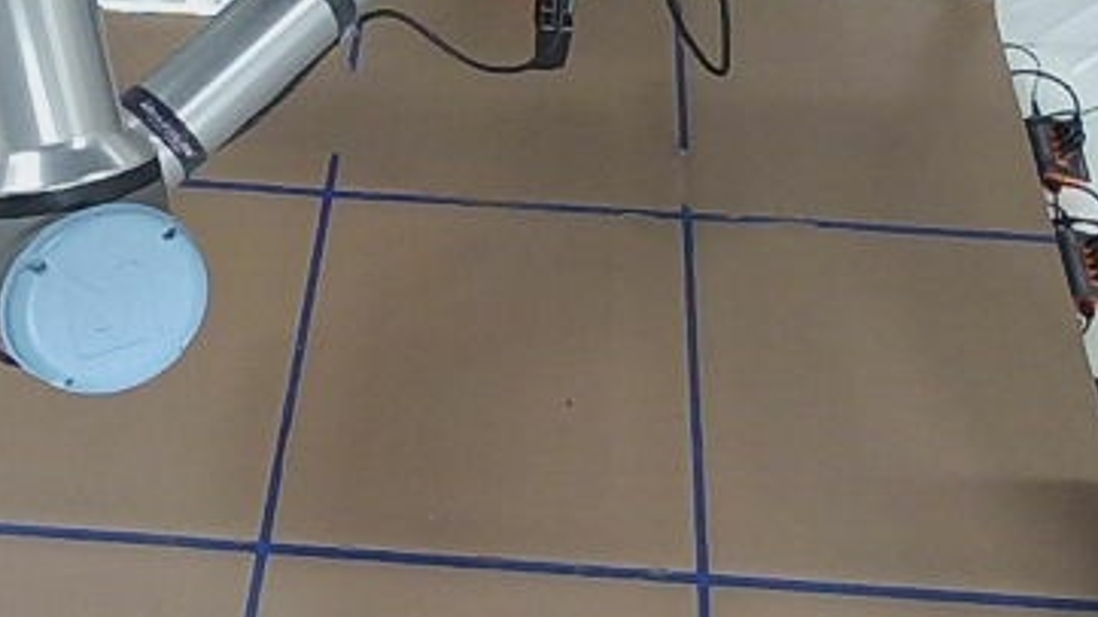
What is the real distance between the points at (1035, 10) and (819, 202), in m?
0.59
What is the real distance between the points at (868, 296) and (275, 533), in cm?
65.7
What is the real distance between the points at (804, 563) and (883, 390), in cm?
20.7
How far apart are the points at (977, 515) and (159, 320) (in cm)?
79.1
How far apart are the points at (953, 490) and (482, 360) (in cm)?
46.8
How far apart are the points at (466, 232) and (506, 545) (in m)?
0.35
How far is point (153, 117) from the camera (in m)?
0.80
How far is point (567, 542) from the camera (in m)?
1.03
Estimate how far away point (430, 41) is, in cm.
139.8
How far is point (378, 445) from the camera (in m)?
1.08
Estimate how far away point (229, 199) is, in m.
1.25
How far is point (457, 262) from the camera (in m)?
1.20
